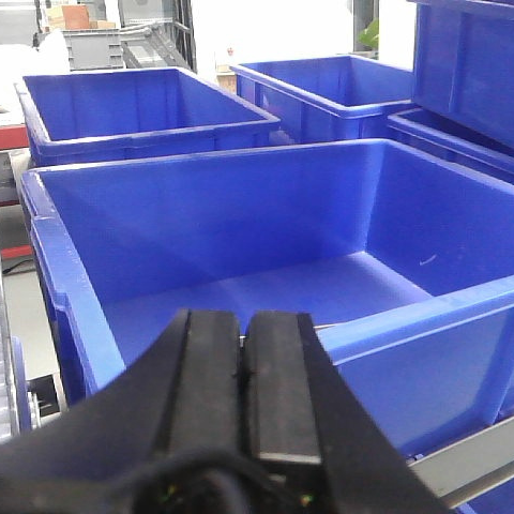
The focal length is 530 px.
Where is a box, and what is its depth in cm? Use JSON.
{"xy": [137, 107], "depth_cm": 109.7}
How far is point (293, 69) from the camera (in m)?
1.24
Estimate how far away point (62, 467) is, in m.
0.06
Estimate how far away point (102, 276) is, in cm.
61.1
